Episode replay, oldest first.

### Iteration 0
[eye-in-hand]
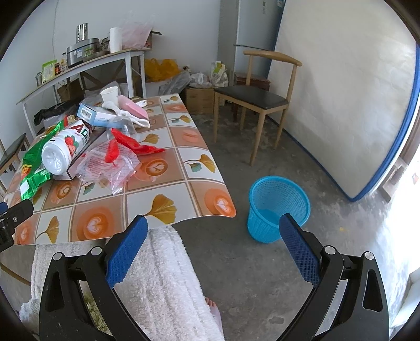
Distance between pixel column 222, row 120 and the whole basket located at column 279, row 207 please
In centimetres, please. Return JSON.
{"answer_cm": 106.2}
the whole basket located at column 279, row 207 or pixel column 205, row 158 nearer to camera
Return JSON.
{"answer": "pixel column 205, row 158"}
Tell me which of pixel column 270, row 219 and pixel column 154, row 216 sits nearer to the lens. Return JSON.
{"answer": "pixel column 154, row 216"}

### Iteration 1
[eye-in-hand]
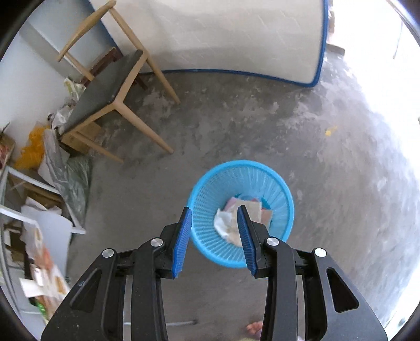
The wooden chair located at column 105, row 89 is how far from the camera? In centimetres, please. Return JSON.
{"answer_cm": 40.5}
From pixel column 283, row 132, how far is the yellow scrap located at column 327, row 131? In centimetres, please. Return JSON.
{"answer_cm": 20.9}
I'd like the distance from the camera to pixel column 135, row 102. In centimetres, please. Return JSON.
{"answer_cm": 101.1}

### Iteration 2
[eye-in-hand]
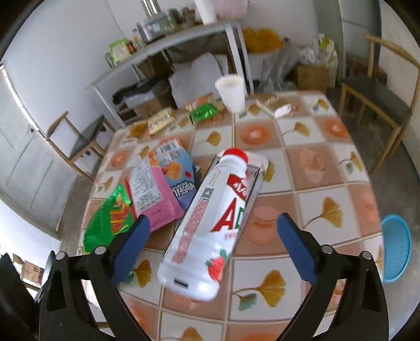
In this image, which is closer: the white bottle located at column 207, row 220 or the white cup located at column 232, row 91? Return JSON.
{"answer": "white bottle"}
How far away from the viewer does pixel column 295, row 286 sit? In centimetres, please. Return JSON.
{"answer_cm": 14.8}
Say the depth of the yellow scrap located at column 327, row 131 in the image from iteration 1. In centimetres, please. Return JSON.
{"answer_cm": 55.4}

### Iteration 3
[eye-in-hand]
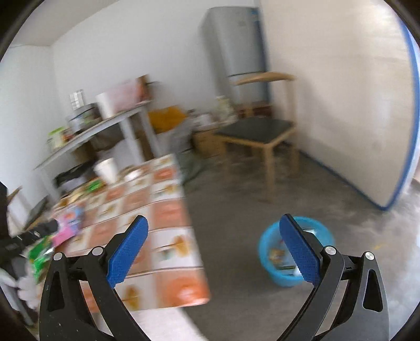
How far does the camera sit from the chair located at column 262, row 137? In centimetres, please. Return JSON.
{"answer_cm": 76.2}
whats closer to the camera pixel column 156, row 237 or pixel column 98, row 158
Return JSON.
{"answer": "pixel column 156, row 237"}

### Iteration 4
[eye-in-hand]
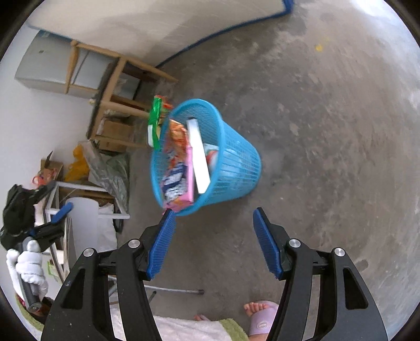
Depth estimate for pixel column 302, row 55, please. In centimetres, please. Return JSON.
{"answer_cm": 42.0}
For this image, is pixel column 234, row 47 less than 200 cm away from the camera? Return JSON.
{"answer": true}
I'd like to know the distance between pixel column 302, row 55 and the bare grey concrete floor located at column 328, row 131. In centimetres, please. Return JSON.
{"answer_cm": 33.2}
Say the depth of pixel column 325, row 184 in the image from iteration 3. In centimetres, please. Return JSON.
{"answer_cm": 91.5}
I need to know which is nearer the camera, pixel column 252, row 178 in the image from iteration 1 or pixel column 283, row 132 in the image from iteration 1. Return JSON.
{"answer": "pixel column 252, row 178 in the image from iteration 1"}
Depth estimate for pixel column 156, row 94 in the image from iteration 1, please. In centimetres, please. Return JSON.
{"answer_cm": 95.5}
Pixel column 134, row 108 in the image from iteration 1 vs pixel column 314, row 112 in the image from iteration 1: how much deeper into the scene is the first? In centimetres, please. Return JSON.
{"answer_cm": 38.5}
